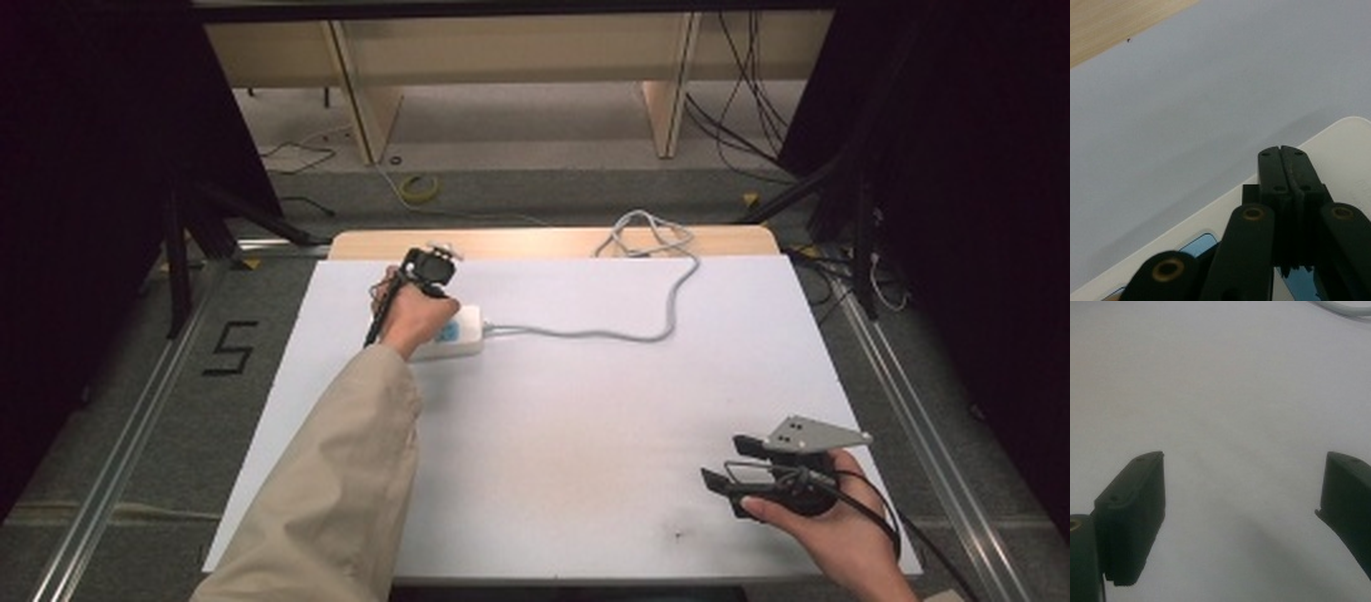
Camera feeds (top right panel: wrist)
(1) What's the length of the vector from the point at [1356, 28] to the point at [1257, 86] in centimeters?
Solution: ~7.0 centimetres
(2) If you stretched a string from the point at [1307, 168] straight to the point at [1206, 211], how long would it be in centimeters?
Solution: ~5.1 centimetres
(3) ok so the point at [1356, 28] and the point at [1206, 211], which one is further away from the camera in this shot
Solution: the point at [1356, 28]
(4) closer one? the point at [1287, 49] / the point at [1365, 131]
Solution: the point at [1365, 131]
